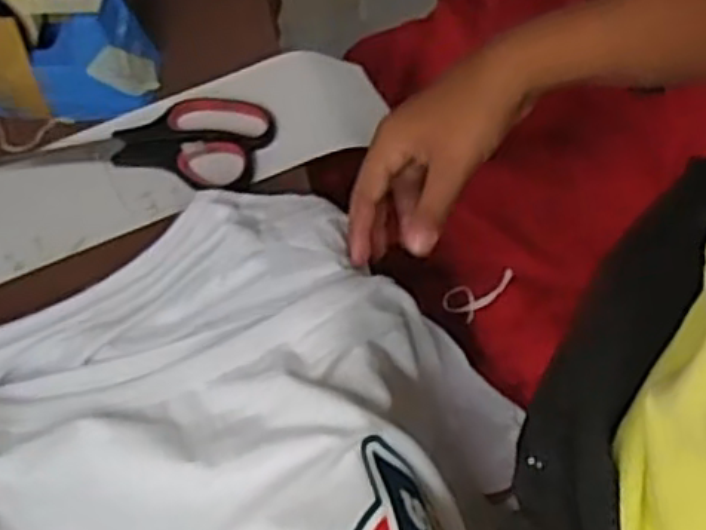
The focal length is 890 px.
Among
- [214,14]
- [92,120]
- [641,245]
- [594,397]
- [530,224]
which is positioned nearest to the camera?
[594,397]

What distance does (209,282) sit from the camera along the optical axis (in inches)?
19.07

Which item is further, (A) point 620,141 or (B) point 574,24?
(A) point 620,141

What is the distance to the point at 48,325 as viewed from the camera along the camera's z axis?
0.477m

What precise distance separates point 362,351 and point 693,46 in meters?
0.229

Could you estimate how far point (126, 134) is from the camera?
1.839 feet

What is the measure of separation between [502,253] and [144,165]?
347 mm

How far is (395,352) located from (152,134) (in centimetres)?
20.3

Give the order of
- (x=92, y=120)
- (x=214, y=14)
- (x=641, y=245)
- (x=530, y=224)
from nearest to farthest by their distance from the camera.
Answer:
1. (x=641, y=245)
2. (x=92, y=120)
3. (x=214, y=14)
4. (x=530, y=224)

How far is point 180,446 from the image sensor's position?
0.446 m

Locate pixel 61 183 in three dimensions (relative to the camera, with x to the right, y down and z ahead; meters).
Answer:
(-0.177, -0.049, 0.556)

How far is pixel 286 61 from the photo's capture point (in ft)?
1.915

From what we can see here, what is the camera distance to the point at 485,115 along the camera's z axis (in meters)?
0.477

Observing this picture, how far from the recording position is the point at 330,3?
1.653 m

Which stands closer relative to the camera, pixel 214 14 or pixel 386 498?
pixel 386 498

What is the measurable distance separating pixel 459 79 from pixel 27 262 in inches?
10.69

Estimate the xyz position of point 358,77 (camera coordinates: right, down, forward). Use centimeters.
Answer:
(0.4, -12.3, 59.8)

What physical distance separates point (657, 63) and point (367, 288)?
0.192 meters

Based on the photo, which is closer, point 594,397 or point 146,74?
point 594,397

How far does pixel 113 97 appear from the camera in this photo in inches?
22.15

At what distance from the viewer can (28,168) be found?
560 mm

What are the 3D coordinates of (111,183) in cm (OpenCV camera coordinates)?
(-14.6, -4.9, 55.3)

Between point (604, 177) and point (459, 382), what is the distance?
0.779ft
